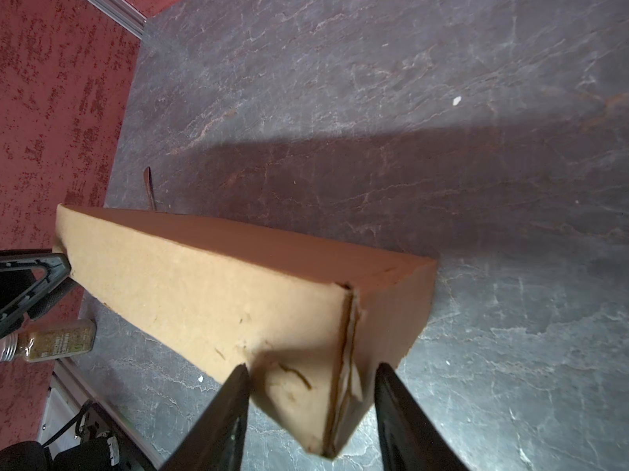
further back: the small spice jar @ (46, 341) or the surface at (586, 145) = small spice jar @ (46, 341)
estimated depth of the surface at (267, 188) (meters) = 0.325
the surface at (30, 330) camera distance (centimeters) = 42.5
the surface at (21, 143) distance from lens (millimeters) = 489
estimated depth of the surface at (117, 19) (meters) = 0.588
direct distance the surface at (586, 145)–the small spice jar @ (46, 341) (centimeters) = 71.5
